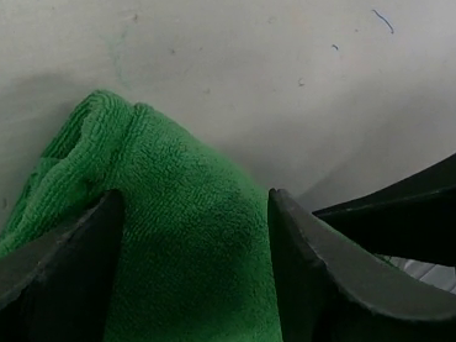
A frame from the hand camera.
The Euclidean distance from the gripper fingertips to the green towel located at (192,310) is 4 cm.
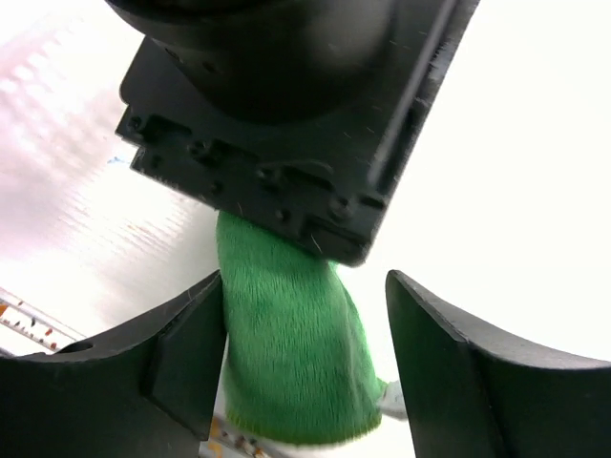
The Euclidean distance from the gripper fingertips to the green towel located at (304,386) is 4 cm.
